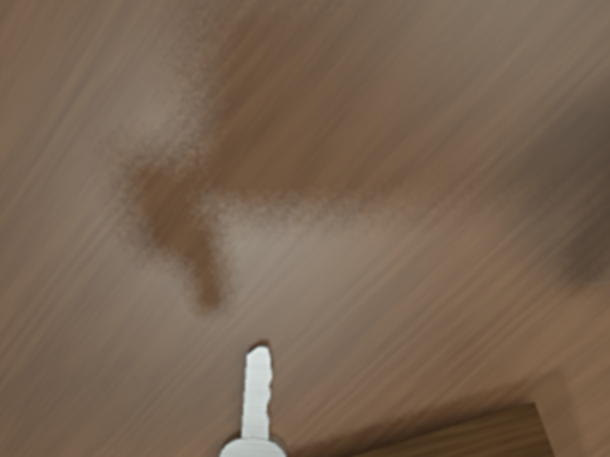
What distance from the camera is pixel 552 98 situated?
0.161m

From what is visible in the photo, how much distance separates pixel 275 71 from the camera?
0.532ft

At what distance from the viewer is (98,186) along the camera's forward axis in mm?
176

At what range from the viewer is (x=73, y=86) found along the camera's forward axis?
0.545ft

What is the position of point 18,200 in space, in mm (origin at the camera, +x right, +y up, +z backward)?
(-68, 6, -179)

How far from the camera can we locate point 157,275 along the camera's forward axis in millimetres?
187

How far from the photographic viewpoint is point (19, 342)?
0.197 m

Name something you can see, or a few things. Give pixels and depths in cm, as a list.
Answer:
- key [255, 430]: 20.5 cm

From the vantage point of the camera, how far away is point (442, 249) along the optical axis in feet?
0.589

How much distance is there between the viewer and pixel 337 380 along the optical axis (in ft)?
0.655
